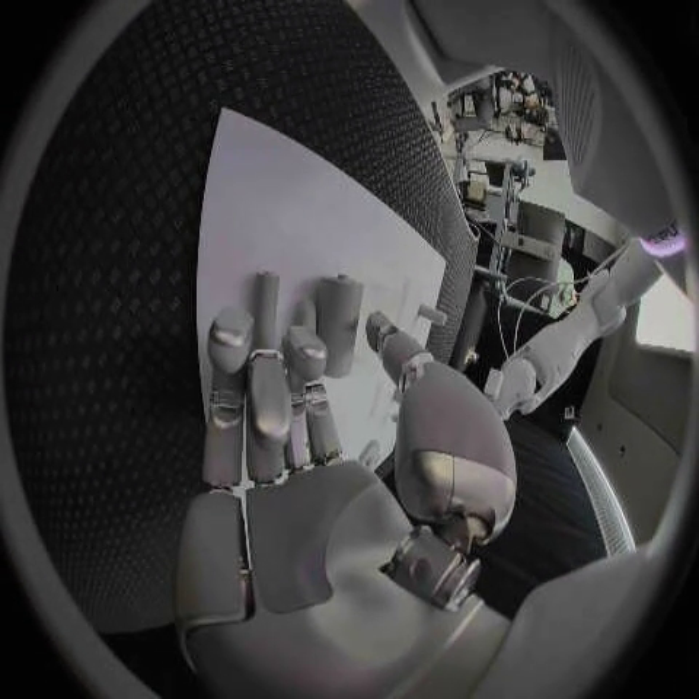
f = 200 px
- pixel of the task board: (x=291, y=204)
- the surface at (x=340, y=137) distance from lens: 11.8 cm.
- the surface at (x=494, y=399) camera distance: 34.4 cm.
